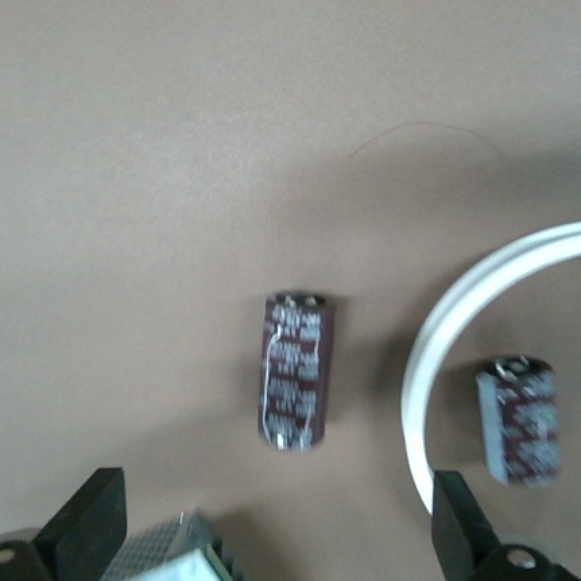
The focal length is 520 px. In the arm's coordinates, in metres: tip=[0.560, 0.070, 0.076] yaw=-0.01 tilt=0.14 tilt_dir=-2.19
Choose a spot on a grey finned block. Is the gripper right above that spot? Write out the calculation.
Grey finned block: at (166, 580)
Going straight down, the gripper lands at: (296, 426)
Offset right in the picture: about -0.057 m
Offset up in the picture: about -0.069 m
Picture right, in the arm's axes = (cos(yaw), sin(yaw)) = (cos(-0.01), sin(-0.01)) = (1.000, -0.010)
Picture up, in the arm's axes = (-sin(yaw), cos(yaw)) = (0.010, 1.000)
Move = offset right * picture right + offset up * picture up = -0.057 * (1.000, -0.010) + (-0.069) * (0.010, 1.000) = (-0.058, -0.068) m
Target = tip + move = (0.560, 0.070) + (-0.058, -0.068) = (0.502, 0.002) m
Length of the move = sqrt((-0.058)^2 + (-0.068)^2) = 0.089 m
Lined up (within 0.02 m)? 0.089 >= 0.02, so no
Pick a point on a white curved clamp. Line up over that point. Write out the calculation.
White curved clamp: at (442, 337)
Going straight down, the gripper lands at: (296, 426)
Offset right in the picture: about 0.059 m
Offset up in the picture: about 0.038 m
Picture right, in the arm's axes = (cos(yaw), sin(yaw)) = (cos(-0.01), sin(-0.01)) = (1.000, -0.010)
Picture up, in the arm's axes = (-sin(yaw), cos(yaw)) = (0.010, 1.000)
Move = offset right * picture right + offset up * picture up = 0.059 * (1.000, -0.010) + 0.038 * (0.010, 1.000) = (0.059, 0.037) m
Target = tip + move = (0.560, 0.070) + (0.059, 0.037) = (0.619, 0.107) m
Length of the move = sqrt(0.059^2 + 0.037^2) = 0.070 m
Lined up before the move (within 0.02 m)? 0.070 >= 0.02, so no
